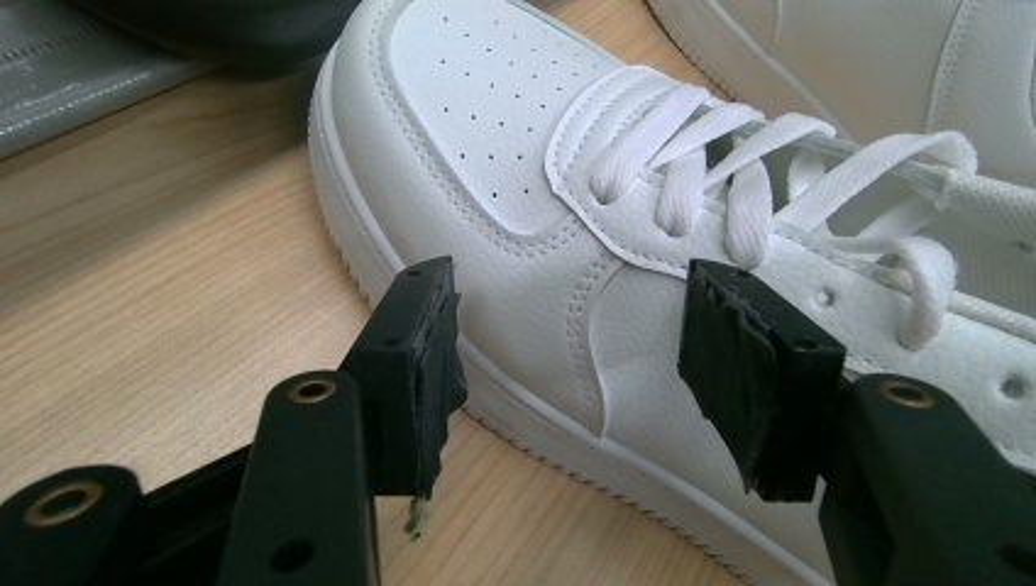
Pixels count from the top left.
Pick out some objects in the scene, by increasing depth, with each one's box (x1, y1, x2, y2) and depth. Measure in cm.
1. black plastic object: [0, 259, 467, 586]; 6.2 cm
2. black plastic object: [679, 261, 1036, 586]; 6.3 cm
3. white sneaker: [310, 0, 1036, 584]; 12.0 cm

